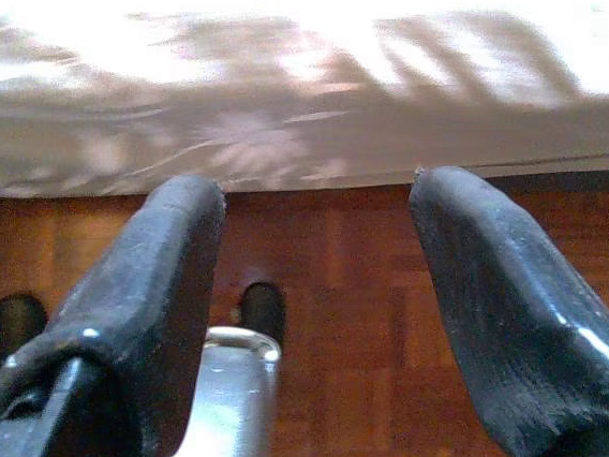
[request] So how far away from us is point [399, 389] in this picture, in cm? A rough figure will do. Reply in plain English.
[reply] The distance between the lens and point [399, 389] is 70 centimetres.
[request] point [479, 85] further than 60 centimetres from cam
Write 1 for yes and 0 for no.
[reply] 0
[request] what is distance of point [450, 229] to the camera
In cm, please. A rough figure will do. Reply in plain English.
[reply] Point [450, 229] is at a depth of 8 centimetres.
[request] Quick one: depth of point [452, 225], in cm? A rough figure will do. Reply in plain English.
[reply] The camera is separated from point [452, 225] by 8 centimetres.
